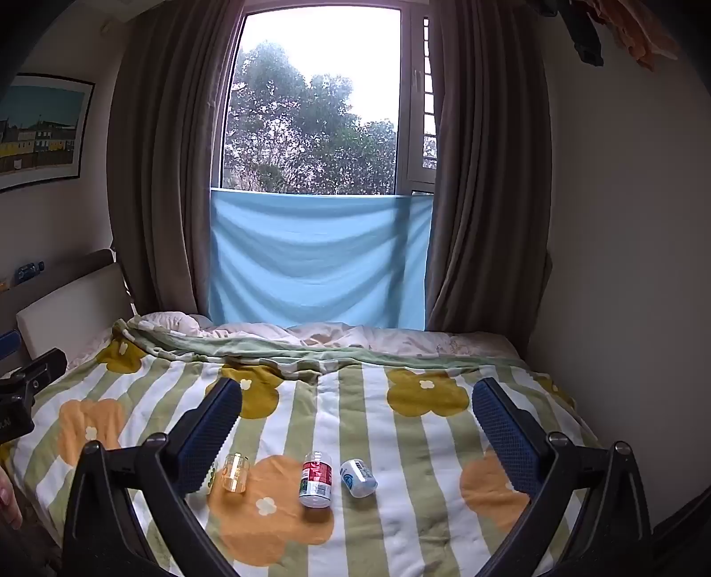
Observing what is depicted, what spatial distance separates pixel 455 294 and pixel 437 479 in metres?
0.78

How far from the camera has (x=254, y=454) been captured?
0.55m

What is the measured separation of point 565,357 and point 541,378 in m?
0.16

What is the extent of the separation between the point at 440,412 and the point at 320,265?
0.82 metres

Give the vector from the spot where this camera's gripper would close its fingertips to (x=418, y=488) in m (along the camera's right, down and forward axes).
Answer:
(0.137, 0.368, 0.356)

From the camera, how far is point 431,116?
1.00 meters

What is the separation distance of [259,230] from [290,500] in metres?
1.06

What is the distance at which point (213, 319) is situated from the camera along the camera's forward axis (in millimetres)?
1259

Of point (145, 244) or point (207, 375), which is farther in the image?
point (145, 244)

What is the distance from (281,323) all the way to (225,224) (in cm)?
54.8

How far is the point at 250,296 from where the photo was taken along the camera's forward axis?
1.24 m

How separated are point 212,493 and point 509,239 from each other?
134.0 centimetres

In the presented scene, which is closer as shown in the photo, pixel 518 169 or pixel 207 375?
pixel 207 375

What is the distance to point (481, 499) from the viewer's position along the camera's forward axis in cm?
43.4

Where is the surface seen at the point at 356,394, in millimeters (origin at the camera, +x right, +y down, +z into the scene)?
(4, 257, 738)

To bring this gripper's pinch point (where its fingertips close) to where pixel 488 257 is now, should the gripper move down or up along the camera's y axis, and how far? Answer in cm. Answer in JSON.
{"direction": "up", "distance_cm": 23.0}

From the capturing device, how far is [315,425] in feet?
2.14

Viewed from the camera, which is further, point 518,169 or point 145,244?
point 145,244

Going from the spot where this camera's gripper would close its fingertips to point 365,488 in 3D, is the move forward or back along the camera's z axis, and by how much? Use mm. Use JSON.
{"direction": "forward", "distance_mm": 330}

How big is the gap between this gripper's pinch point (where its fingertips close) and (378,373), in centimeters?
70.9

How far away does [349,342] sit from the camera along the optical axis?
0.98 meters

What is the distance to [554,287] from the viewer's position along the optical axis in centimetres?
92.4

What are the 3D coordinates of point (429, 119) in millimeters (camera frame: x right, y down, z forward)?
(340, -846, 1008)

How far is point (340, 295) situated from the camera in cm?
128.1

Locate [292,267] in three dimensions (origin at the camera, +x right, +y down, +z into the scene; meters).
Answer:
(-0.288, -0.164, 1.215)
